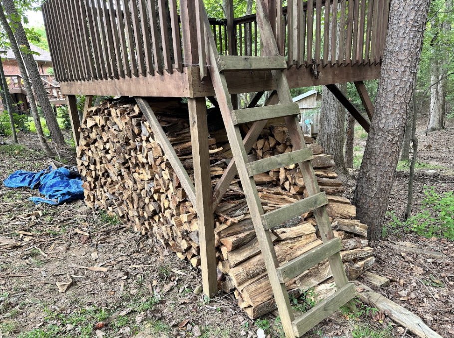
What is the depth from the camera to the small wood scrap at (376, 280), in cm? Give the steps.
Edges: (363, 274), (389, 283)
Actual span parallel to the image plane ≈ 29.9 cm
Span in pixels = sqrt((389 - 363)^2 + (283 - 274)^2) = 28 px
Focal length ≈ 280 px
Depth = focal length * actual span / span in pixels = 280 * 29.9 / 28 = 299.0 cm
